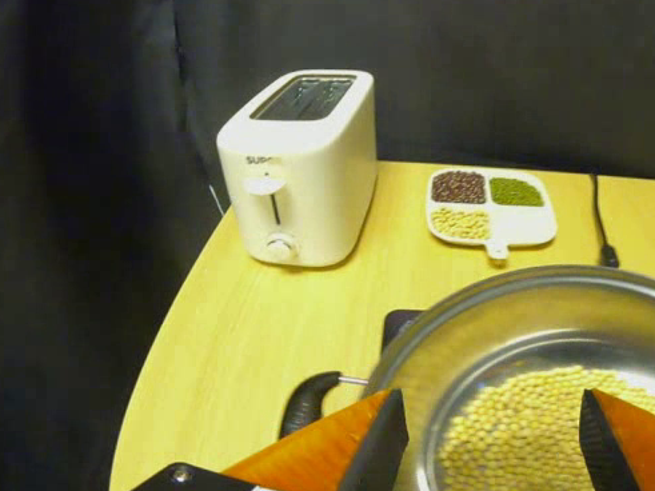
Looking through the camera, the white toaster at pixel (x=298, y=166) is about 0.380 meters away.
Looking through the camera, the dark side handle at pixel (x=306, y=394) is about 0.336 meters away.
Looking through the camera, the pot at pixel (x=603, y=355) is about 0.253 meters away.
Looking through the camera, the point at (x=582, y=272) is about 0.246 meters away.
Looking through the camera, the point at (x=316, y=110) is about 0.432 meters away.
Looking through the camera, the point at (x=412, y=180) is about 0.561 meters away.
